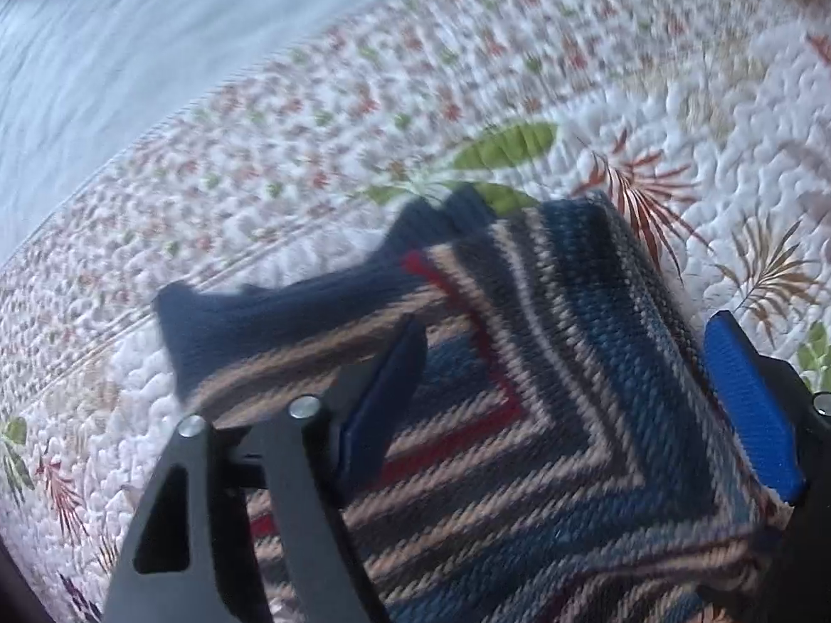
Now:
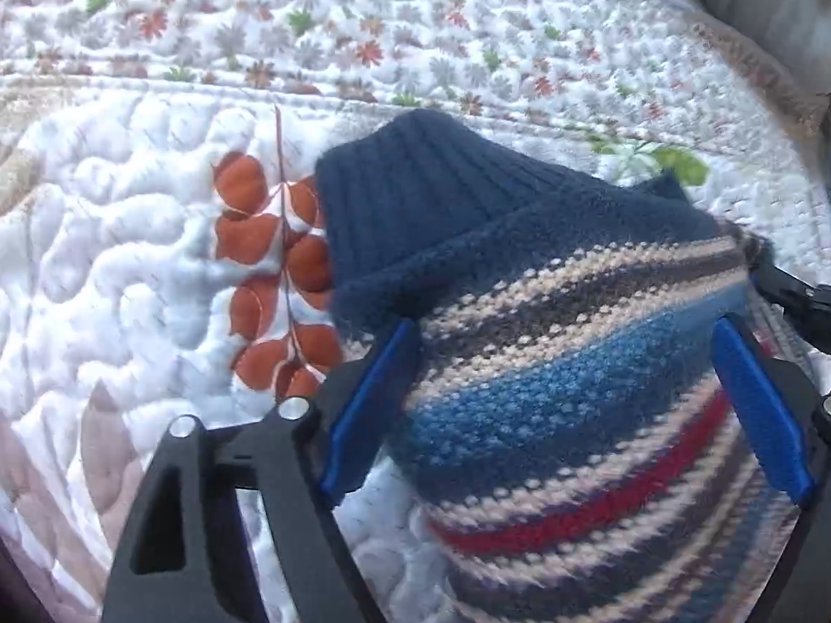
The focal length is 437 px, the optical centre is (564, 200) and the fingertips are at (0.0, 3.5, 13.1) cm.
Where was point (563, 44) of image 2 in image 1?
[335, 121]
